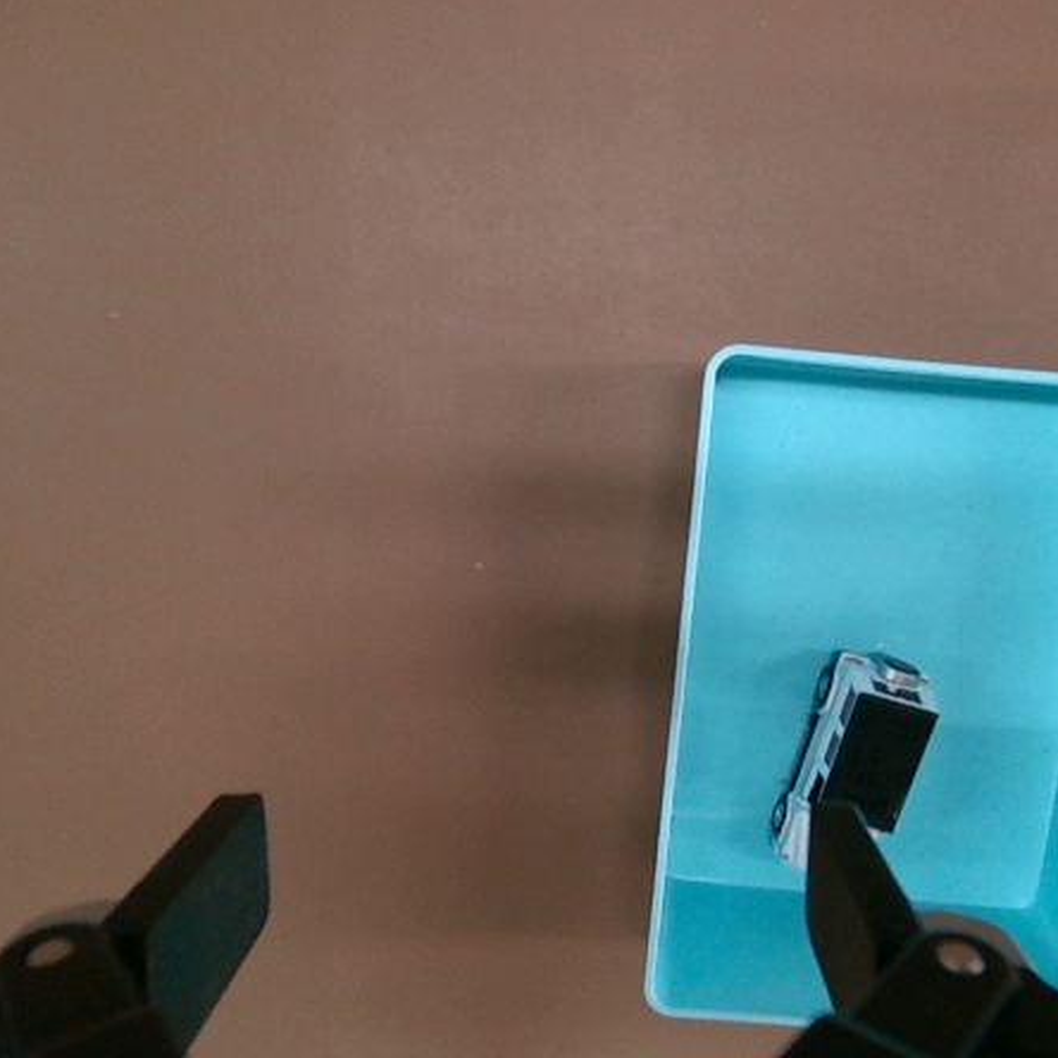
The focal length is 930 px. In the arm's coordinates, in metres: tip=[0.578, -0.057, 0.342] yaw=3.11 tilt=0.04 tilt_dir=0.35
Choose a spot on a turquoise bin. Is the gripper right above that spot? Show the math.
Turquoise bin: at (1025, 532)
Where the gripper would land: (603, 517)
Offset right in the picture ~ 0.227 m
Offset up in the picture ~ -0.009 m
Picture right, in the arm's axes = (cos(yaw), sin(yaw)) = (cos(3.11), sin(3.11)) = (-1.000, 0.032)
Picture up, in the arm's axes = (-sin(yaw), cos(yaw)) = (-0.032, -1.000)
Move = offset right * picture right + offset up * picture up = 0.227 * (-1.000, 0.032) + (-0.009) * (-0.032, -1.000) = (-0.227, 0.016) m
Goal = tip + move = (0.578, -0.057) + (-0.227, 0.016) = (0.351, -0.041) m
Length of the move = sqrt((-0.227)**2 + 0.016**2) = 0.228 m
Lined up (within 0.02 m)? 0.228 >= 0.02, so no
